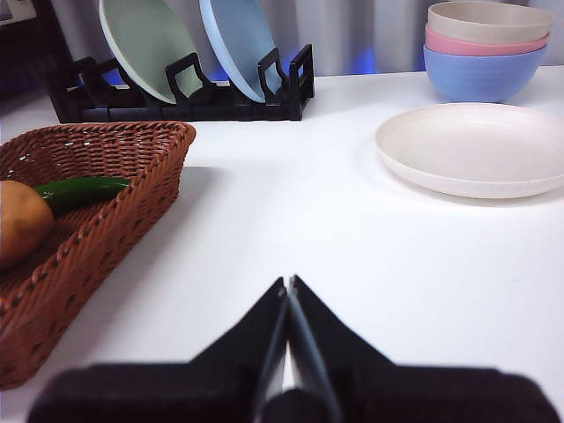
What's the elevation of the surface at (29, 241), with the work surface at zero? Its height is 4.4 centimeters.
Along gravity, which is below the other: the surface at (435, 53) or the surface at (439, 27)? It's the surface at (435, 53).
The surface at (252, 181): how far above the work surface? It's 0.0 centimeters up.
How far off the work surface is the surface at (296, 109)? It's 1.6 centimeters up.
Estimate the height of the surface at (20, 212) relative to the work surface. Its height is 6.5 centimeters.
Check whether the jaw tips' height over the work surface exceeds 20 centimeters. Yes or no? no
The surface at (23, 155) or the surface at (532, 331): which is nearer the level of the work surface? The surface at (532, 331) is lower.
